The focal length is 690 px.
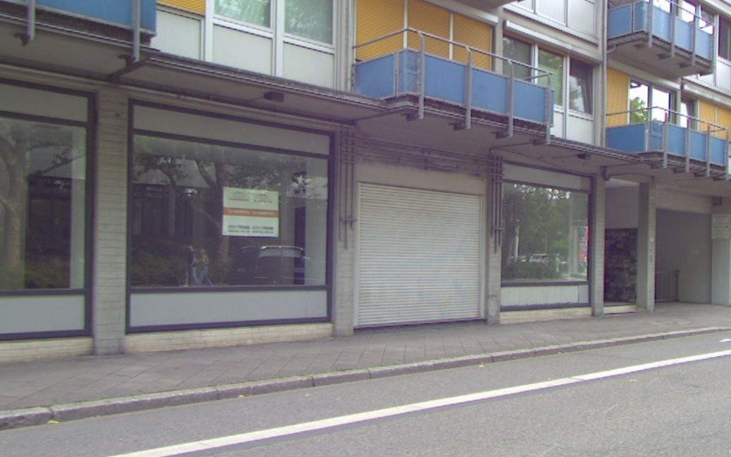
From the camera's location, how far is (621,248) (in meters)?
19.1

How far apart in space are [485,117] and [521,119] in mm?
1139

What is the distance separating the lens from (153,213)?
17.0 metres

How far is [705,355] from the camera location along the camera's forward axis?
1075 cm

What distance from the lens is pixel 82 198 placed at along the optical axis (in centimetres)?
911

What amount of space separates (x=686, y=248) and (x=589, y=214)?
26.6ft

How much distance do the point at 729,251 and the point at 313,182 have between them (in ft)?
53.4

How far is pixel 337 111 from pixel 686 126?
10.2 m

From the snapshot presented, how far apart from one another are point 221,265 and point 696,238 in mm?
16159

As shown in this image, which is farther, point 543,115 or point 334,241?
point 543,115

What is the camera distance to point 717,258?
22.3m

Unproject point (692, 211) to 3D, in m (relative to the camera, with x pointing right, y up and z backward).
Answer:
(10.83, 0.53, -23.08)

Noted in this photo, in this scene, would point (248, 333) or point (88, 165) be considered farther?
point (248, 333)

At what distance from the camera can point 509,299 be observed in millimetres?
15064

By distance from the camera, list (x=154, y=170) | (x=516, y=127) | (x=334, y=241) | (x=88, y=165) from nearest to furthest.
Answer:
(x=88, y=165) → (x=334, y=241) → (x=516, y=127) → (x=154, y=170)

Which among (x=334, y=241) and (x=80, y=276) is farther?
(x=334, y=241)

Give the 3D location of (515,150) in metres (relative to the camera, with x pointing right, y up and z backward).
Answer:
(3.21, 1.60, -15.01)

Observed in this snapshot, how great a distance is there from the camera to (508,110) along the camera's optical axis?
1263 cm

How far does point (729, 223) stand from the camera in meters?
22.4

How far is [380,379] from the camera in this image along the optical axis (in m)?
8.53

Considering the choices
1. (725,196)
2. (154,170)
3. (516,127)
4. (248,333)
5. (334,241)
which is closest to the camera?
(248,333)

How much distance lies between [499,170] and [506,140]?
709mm

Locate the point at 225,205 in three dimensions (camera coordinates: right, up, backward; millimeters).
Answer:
(-2135, 327, -10532)
